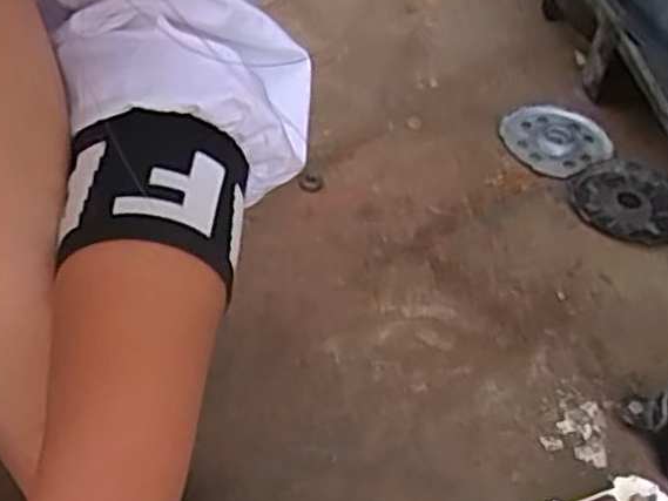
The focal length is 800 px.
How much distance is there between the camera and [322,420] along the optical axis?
22.38 inches

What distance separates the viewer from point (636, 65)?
777 millimetres

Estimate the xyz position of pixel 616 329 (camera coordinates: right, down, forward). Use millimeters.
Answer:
(230, 67, 667)

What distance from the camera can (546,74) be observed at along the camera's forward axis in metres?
0.921

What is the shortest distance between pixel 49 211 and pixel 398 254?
0.446 m

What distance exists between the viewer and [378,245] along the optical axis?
702 mm

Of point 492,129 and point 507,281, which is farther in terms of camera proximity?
point 492,129

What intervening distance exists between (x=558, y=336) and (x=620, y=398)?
73 millimetres

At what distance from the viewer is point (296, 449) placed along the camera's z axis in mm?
551

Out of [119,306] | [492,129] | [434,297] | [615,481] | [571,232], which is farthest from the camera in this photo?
[492,129]

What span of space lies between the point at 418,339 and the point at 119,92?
397 mm

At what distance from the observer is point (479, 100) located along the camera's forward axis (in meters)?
0.883

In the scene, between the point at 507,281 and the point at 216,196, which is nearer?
the point at 216,196

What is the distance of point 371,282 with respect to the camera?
2.203 ft

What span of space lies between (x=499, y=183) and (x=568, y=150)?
9.6 cm

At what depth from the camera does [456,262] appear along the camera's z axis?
0.697 m

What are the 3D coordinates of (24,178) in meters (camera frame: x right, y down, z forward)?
(-0.103, -0.023, 0.266)

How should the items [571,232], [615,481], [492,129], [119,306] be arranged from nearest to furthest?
[119,306] → [615,481] → [571,232] → [492,129]

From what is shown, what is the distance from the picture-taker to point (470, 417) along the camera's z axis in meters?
0.583

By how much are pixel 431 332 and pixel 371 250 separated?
0.100m

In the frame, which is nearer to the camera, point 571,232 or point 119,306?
point 119,306

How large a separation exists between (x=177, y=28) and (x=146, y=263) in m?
0.088

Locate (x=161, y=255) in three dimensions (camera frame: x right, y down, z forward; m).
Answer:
(-0.055, 0.002, 0.252)
